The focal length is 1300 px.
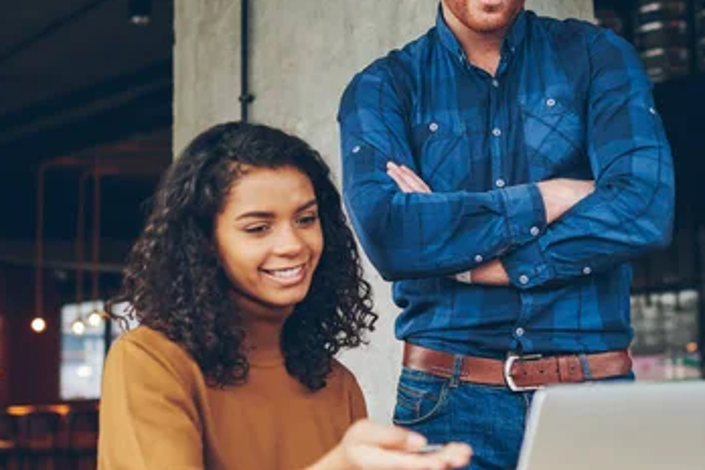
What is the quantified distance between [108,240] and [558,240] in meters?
14.9

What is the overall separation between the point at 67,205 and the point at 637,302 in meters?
6.53

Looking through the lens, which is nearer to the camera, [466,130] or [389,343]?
[466,130]

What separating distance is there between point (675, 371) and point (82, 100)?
17.4ft

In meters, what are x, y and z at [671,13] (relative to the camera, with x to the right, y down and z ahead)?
(1.42, -0.99, 5.71)

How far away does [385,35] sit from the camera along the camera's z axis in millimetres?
3400

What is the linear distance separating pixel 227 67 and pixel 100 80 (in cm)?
658

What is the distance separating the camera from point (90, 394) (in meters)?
18.8

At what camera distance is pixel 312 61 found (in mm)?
3658

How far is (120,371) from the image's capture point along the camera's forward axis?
1.56 metres

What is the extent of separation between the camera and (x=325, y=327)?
1846 mm

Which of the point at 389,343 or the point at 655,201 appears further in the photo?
the point at 389,343

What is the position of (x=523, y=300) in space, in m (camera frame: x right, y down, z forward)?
(0.28, 0.11, 2.15)

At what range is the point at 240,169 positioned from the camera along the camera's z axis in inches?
68.5

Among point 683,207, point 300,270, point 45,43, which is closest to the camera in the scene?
point 300,270

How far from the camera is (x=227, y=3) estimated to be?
3996 mm

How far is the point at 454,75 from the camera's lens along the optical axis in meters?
2.32

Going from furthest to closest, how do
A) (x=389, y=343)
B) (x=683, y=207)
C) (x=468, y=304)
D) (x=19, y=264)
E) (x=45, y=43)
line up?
1. (x=19, y=264)
2. (x=45, y=43)
3. (x=683, y=207)
4. (x=389, y=343)
5. (x=468, y=304)

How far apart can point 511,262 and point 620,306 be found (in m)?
0.21

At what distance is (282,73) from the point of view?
377cm

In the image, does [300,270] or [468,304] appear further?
[468,304]

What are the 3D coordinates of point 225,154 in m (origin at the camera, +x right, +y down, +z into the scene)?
(-0.17, -0.11, 1.75)

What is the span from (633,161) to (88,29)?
23.8ft
